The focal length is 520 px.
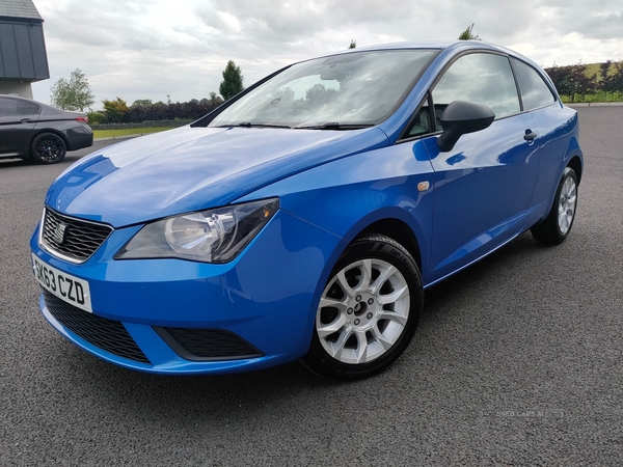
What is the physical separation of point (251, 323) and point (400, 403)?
72 cm

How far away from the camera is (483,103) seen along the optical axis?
3109 mm

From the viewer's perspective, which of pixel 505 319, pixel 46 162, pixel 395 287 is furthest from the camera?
pixel 46 162

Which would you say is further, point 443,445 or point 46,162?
point 46,162

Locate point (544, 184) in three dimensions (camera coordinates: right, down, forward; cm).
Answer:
(164, -35, 365)

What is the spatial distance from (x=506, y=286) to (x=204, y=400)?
6.84ft

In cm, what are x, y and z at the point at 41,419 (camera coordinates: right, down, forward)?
(-107, 74, 205)

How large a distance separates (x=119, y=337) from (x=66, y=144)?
10163 mm

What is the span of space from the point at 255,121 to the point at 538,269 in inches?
87.1

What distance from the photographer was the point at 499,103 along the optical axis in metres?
3.26

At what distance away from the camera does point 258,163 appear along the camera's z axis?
2039mm

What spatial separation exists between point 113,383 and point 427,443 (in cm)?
137

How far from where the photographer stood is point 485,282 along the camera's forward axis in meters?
3.42

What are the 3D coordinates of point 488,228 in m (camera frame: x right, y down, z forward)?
(1.04, -0.03, 3.05)

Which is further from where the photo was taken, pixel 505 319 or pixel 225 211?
pixel 505 319

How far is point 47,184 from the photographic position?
26.1ft

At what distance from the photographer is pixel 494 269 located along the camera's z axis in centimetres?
367

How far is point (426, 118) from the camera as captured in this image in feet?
8.47

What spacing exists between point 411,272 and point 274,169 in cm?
82

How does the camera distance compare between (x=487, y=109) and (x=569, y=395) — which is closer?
(x=569, y=395)

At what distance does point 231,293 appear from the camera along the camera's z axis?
179 cm

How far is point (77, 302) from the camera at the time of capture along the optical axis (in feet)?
6.50

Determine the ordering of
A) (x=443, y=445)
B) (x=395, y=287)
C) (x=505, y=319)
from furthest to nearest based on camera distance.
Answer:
(x=505, y=319) → (x=395, y=287) → (x=443, y=445)
